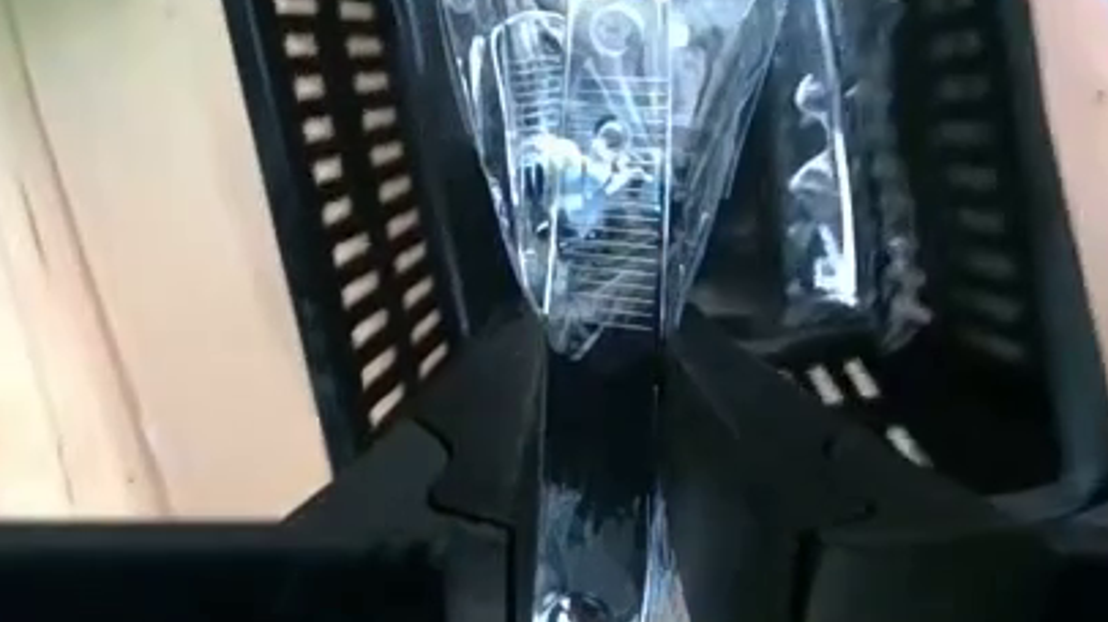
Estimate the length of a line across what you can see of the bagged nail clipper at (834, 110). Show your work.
True size ~ 2.1 cm
Edges: (773, 115), (890, 106)
Size in pixels = sqrt((890 - 773)**2 + (115 - 106)**2) = 117 px
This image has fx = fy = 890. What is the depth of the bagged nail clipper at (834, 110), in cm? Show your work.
Distance = focal length * true size / size in pixels = 890 * 2.1 / 117 = 16.0 cm
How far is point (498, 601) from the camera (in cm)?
5.5
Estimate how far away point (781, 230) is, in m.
0.171
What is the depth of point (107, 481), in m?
0.198
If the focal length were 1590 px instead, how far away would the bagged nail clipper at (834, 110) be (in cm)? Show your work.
Distance = focal length * true size / size in pixels = 1590 * 2.1 / 117 = 28.5 cm
